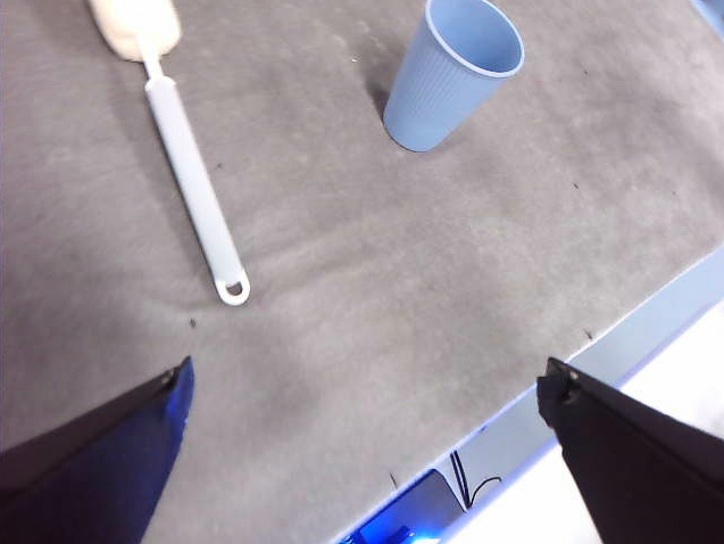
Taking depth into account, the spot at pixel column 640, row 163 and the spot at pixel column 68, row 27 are 56.8 cm apart.
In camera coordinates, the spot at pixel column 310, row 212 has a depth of 38.9 cm.
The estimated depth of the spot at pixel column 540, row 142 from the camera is 53.1 cm.
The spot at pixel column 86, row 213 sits 32.8 cm from the camera.
